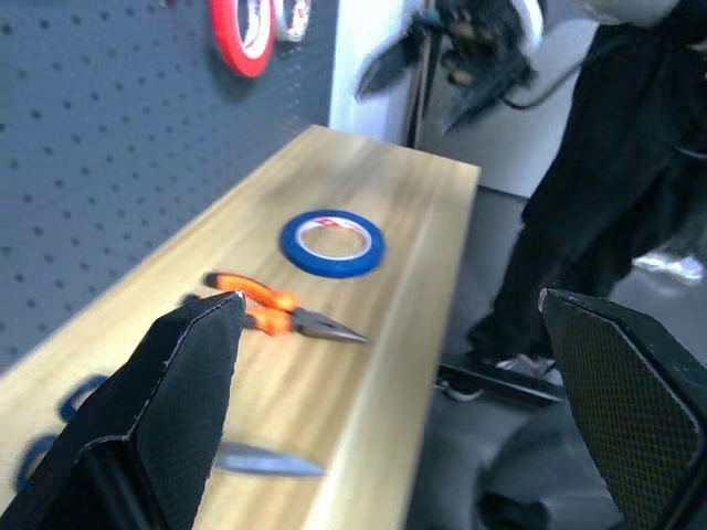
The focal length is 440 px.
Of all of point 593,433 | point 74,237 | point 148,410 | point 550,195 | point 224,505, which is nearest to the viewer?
point 148,410

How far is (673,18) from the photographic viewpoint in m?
0.341

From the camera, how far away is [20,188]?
27.4 cm

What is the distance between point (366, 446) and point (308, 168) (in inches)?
15.87

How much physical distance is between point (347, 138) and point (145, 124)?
0.383 m

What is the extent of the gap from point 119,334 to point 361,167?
40.2cm

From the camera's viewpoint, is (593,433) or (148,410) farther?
(593,433)

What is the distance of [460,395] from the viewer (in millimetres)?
1101

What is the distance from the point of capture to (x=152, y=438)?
61 mm

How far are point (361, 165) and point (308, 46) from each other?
0.639 feet

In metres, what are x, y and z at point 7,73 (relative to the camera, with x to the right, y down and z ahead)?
(-0.197, -0.111, 0.245)

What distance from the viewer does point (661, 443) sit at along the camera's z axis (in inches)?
2.49

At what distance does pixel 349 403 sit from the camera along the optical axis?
12.49 inches

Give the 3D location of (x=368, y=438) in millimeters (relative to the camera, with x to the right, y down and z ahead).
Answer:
(10, 118, 298)

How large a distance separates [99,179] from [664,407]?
1.224 ft

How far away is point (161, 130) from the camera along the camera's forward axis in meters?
0.383

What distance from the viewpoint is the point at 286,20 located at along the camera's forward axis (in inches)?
19.70

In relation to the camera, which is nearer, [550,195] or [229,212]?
[229,212]

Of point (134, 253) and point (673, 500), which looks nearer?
point (673, 500)

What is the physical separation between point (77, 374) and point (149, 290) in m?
0.091

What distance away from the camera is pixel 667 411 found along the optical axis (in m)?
0.062

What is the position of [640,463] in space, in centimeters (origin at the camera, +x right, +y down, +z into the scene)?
(4.5, 3.1, 6.8)

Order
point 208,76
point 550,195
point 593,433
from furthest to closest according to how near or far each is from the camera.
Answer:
point 550,195, point 208,76, point 593,433
